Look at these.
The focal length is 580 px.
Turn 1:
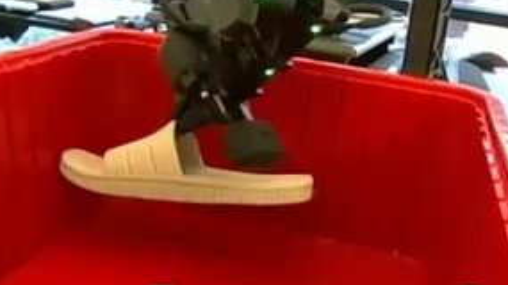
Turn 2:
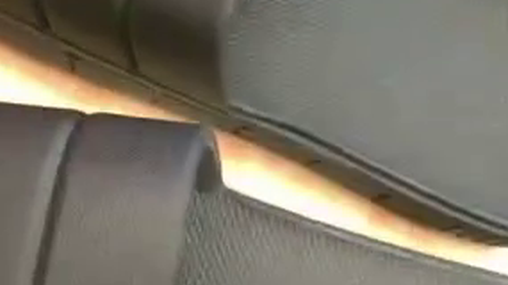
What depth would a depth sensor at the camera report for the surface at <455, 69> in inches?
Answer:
8.1 inches.
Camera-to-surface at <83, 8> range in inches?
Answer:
6.4 inches.
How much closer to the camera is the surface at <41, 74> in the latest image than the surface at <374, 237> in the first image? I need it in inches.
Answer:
17.7 inches.
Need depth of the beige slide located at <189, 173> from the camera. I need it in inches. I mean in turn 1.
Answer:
21.9 inches.
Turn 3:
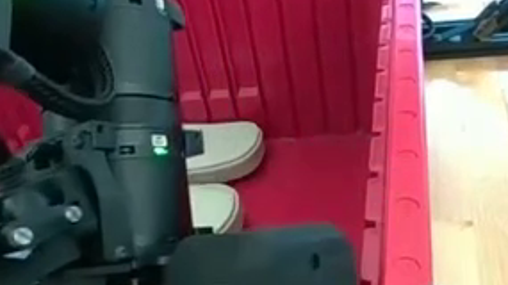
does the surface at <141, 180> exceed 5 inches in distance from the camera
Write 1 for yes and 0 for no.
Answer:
1
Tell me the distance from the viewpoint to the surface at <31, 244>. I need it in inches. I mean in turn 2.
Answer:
5.6 inches.
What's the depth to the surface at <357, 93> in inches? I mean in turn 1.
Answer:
24.1 inches.
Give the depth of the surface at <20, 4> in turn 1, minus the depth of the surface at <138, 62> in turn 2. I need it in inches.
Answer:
85.6 inches.
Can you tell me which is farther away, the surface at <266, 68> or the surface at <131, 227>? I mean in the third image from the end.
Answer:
The surface at <131, 227>.
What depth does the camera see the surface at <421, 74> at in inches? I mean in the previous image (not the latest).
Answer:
7.9 inches.
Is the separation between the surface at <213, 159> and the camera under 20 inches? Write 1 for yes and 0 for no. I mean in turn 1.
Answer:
0
